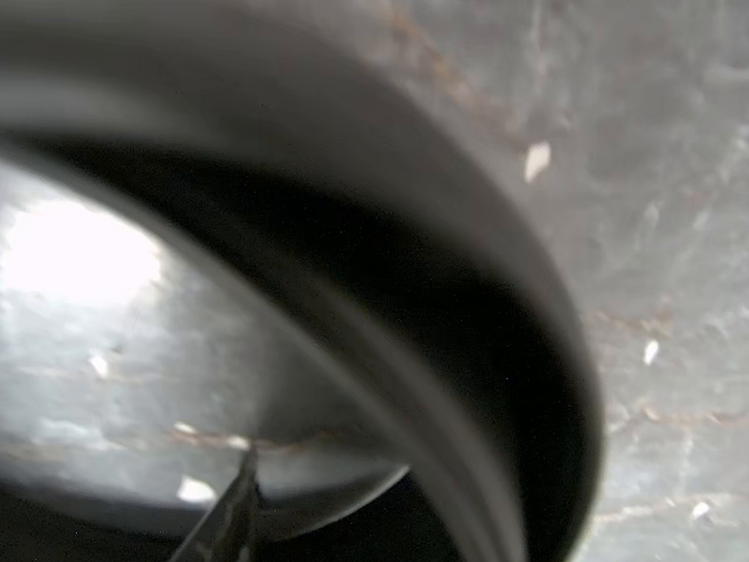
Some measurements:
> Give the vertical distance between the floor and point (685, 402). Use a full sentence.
Measured up from the floor, point (685, 402) is at 0.0 cm.
